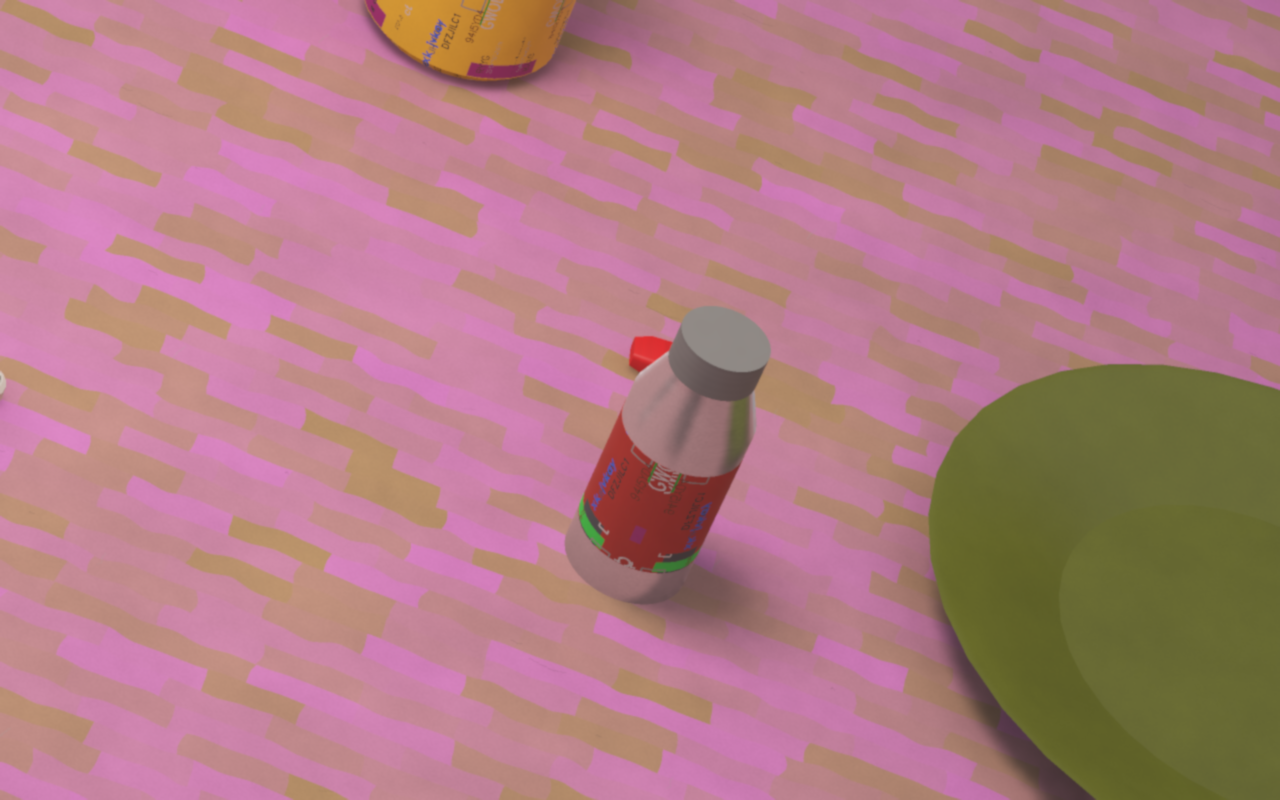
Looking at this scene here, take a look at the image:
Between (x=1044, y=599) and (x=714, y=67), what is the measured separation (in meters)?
0.280

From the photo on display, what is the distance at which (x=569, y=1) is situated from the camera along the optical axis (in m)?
1.631

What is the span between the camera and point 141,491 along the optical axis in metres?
1.429

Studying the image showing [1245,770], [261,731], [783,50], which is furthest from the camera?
[783,50]

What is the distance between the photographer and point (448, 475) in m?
1.481

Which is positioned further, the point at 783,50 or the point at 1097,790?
the point at 783,50

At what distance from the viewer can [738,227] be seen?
1629mm

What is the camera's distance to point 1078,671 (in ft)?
4.943

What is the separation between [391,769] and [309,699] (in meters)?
0.035

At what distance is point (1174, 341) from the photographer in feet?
5.464

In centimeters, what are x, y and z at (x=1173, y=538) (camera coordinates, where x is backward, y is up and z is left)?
(-157.5, -4.9, -18.7)

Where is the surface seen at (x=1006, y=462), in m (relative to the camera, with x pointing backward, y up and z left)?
(-1.556, -0.022, -0.127)

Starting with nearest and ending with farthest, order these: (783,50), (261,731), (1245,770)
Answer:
(261,731) < (1245,770) < (783,50)

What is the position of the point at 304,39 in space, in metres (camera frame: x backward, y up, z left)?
(-1.626, 0.131, 0.122)

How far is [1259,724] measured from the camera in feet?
4.979

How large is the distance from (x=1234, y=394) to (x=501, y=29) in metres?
0.296

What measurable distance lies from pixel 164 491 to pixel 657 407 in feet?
0.525

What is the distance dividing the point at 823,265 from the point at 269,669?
328 millimetres

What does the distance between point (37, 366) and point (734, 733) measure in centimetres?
25.5

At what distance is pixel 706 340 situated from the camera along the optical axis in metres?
1.413

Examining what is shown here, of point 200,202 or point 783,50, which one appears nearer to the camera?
point 200,202

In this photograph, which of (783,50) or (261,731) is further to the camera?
(783,50)

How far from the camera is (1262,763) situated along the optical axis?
150.4 centimetres
